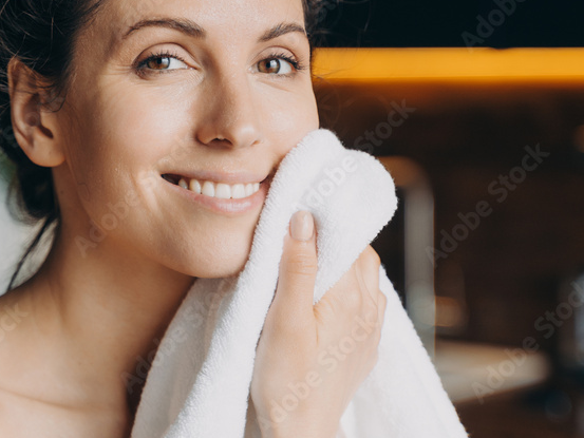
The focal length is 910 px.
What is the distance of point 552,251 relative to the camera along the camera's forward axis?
2452 mm

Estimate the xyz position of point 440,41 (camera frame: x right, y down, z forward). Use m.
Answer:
(0.31, -0.37, 1.92)

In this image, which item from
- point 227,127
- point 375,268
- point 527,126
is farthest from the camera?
point 527,126

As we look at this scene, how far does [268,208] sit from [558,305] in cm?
173

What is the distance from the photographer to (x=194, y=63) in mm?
890

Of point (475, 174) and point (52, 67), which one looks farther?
point (475, 174)

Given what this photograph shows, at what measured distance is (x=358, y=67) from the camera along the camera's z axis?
227 centimetres

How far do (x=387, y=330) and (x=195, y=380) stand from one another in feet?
0.82

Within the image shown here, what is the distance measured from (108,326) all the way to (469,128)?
1662 mm

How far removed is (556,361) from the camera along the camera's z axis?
2.37 m

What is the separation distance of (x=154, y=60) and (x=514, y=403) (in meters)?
1.45

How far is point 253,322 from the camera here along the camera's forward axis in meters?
0.88

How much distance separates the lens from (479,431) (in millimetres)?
1921

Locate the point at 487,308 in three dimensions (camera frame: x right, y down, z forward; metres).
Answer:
(0.54, 0.25, 2.54)

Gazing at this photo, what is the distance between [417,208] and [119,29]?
1777 millimetres

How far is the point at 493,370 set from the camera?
7.82ft

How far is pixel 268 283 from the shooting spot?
889 millimetres

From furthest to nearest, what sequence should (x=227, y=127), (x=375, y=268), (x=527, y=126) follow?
(x=527, y=126), (x=375, y=268), (x=227, y=127)

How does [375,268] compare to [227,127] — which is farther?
[375,268]

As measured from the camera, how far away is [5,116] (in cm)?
110

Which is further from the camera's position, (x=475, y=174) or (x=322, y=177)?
(x=475, y=174)

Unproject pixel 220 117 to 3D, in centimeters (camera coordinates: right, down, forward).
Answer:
(-7, -10, 86)

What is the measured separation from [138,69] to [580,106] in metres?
1.73
